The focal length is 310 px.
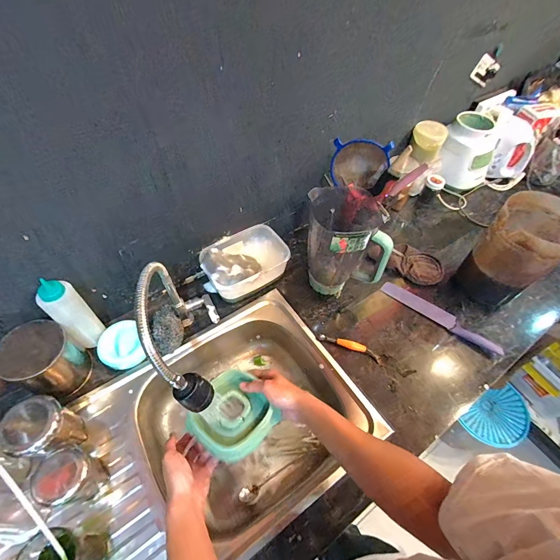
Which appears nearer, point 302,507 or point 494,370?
point 302,507

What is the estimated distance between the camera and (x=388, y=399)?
651 millimetres

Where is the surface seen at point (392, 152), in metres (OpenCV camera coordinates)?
(0.352, -0.397, 0.982)

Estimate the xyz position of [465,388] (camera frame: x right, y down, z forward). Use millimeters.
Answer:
(395, 232, 671)

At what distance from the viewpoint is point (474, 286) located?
0.776 metres

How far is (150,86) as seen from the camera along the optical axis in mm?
463

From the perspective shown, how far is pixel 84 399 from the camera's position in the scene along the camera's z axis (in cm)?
65.9

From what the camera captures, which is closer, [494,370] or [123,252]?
[123,252]

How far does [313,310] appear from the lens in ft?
2.525

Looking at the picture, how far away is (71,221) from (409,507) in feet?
2.178

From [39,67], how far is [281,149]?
16.41 inches

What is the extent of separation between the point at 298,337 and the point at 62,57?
61.9 cm

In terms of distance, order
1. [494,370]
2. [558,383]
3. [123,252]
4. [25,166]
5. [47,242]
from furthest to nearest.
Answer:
[558,383] > [494,370] > [123,252] > [47,242] > [25,166]

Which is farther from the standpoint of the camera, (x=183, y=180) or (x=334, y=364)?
(x=334, y=364)

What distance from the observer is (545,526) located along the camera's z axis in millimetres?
238

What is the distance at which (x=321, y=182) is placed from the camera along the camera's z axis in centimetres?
82.7

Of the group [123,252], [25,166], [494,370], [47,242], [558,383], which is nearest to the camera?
[25,166]

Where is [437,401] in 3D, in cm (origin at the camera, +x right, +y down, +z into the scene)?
(32.8, 25.3, 65.4)

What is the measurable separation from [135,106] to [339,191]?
48.7 centimetres

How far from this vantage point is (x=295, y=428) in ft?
2.186

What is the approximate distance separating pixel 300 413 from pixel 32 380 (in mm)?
485

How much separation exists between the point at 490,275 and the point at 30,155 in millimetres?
904

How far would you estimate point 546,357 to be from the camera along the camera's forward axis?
1.347 meters
